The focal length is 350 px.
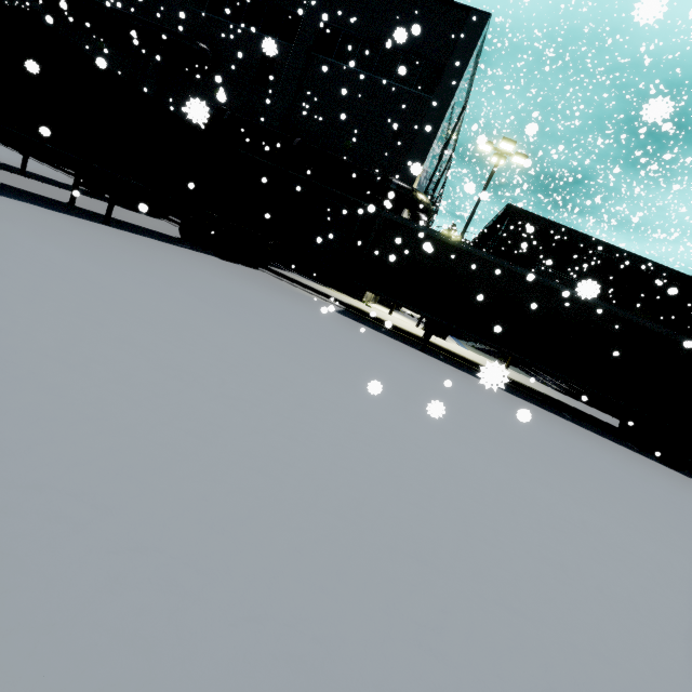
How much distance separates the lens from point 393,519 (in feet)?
8.91

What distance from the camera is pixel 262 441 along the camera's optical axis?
296 cm

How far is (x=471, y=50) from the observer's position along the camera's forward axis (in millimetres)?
16828

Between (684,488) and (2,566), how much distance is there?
44.4 ft

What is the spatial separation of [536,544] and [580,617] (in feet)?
2.46

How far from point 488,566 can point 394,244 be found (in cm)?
1104

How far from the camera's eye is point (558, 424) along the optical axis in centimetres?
1042

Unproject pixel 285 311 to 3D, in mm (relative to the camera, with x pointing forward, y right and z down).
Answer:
(8906, -1545, -877)

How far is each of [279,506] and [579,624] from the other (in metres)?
2.32

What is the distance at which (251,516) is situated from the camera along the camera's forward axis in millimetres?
2145

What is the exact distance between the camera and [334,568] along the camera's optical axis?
2.05m

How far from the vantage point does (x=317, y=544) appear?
7.06ft

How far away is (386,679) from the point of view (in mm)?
1583

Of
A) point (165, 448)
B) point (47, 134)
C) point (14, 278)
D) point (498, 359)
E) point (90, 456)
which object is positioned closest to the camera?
point (90, 456)

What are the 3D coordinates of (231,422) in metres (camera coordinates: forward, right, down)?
(3.04, -1.00, 0.67)

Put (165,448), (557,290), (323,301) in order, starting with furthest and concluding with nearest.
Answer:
(323,301), (557,290), (165,448)

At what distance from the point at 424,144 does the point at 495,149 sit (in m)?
3.56

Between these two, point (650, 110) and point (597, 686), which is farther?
point (597, 686)

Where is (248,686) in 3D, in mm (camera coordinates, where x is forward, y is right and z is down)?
(1350, -382, 1326)

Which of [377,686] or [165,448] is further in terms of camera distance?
[165,448]

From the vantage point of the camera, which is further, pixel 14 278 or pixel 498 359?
pixel 498 359

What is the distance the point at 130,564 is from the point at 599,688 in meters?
2.73

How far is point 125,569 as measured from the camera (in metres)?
1.56
